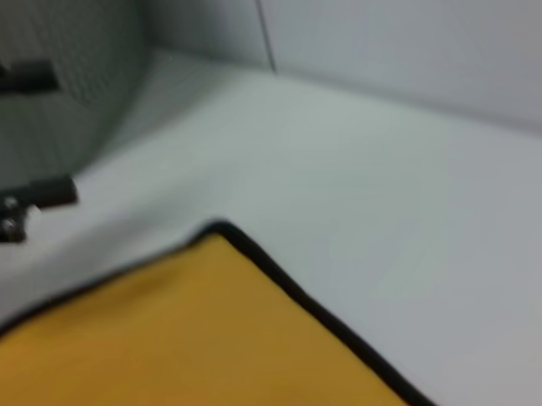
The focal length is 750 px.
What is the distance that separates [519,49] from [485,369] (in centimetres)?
22.4

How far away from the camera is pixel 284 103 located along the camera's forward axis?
0.56 metres

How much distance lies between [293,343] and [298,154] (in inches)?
7.06

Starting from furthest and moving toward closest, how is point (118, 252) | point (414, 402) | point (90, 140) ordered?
point (90, 140) > point (118, 252) > point (414, 402)

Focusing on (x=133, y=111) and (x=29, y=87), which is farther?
(x=133, y=111)

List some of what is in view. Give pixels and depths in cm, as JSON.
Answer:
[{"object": "towel", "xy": [202, 397], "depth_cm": 31.8}, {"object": "storage box", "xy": [30, 0], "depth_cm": 46.6}]

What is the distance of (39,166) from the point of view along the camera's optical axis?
50.1cm

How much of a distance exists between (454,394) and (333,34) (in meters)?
0.31

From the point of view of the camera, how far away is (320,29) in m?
0.55

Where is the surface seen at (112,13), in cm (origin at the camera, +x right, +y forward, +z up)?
(-11.8, 56.8, 14.2)

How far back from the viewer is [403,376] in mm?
312

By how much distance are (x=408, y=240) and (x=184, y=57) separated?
13.32 inches

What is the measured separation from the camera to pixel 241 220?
0.44m

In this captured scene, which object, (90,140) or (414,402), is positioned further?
(90,140)

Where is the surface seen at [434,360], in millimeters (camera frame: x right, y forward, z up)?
(69, 318, -67)

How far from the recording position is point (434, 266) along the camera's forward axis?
0.37 metres

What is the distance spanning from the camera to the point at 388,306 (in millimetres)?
352

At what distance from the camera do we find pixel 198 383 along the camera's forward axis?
327mm
